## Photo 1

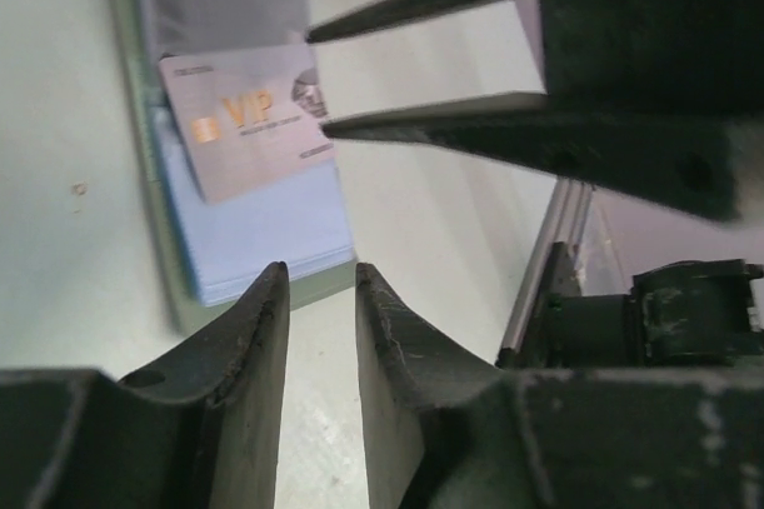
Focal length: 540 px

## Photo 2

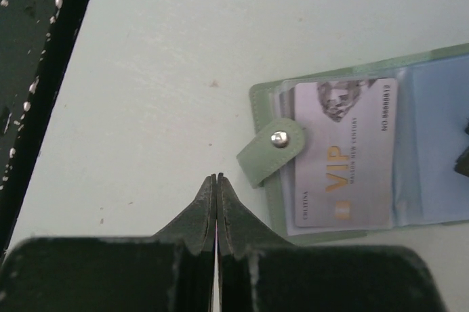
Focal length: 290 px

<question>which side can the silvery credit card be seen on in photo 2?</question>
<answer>Right</answer>
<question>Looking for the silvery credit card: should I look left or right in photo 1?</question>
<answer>Left</answer>
